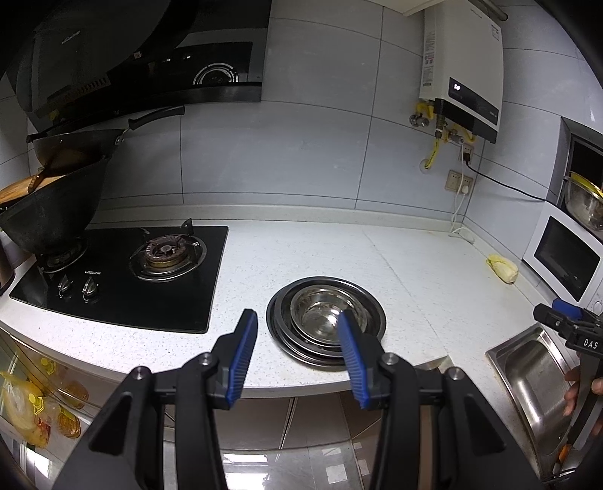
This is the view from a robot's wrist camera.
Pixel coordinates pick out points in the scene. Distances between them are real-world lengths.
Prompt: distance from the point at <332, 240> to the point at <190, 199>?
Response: 48.4 cm

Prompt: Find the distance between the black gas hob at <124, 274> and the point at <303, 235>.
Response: 51.3 cm

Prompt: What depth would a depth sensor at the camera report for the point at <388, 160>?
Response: 71.6 cm

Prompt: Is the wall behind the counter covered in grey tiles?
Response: Yes, it is

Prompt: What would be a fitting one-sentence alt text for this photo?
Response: A gripper with blue-tipped fingers faces a white kitchen counter with cookware and appliances.

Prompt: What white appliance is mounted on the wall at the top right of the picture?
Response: A water heater

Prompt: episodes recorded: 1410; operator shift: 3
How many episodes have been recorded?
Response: 1410 episodes

